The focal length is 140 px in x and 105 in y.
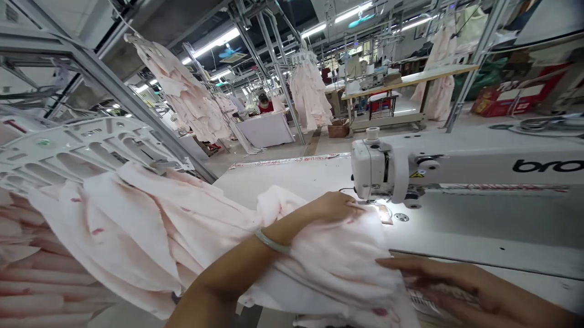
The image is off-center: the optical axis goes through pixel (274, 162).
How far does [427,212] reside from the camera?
0.29 meters

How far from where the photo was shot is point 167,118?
4.17 metres

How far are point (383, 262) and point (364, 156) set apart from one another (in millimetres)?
183

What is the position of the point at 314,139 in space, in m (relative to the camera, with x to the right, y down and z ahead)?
(0.729, -0.564, 2.598)

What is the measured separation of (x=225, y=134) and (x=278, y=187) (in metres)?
2.62

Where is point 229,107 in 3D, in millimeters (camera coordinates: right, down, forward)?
(-822, -1375, 2627)

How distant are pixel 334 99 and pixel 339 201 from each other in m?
3.60

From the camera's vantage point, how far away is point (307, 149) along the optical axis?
2360mm

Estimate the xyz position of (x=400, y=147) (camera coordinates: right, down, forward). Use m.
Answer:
(0.134, -0.021, 0.151)

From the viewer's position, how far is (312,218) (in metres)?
0.25

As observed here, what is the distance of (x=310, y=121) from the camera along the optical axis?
2.22 meters

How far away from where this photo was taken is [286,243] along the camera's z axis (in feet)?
0.81

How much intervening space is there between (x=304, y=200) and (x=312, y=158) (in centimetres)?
29.6

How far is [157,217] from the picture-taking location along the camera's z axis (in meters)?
0.27

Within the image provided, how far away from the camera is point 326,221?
0.31 m

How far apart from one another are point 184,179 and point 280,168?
0.38m

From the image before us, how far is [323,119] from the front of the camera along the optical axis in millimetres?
2287

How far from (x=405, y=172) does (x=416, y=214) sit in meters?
0.24
